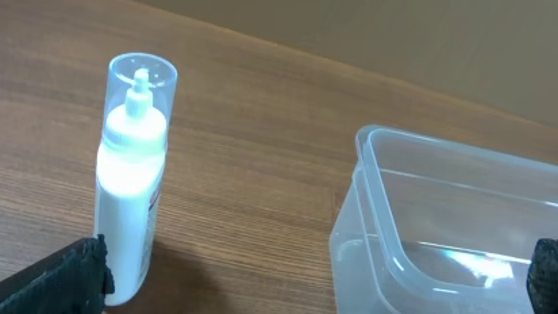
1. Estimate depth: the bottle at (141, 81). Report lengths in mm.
About 198mm.
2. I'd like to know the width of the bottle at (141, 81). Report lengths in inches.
About 1.1in.
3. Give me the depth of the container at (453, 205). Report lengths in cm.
About 34.5cm.
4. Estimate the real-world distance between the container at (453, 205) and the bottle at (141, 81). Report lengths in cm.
About 25.2cm.
